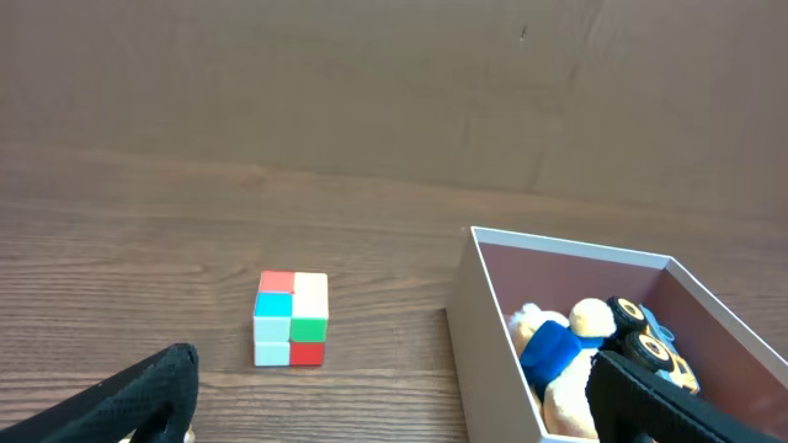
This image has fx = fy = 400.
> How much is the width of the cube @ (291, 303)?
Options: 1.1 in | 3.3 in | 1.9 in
1.9 in
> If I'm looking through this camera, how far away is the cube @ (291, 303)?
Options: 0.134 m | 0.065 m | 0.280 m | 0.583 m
0.280 m
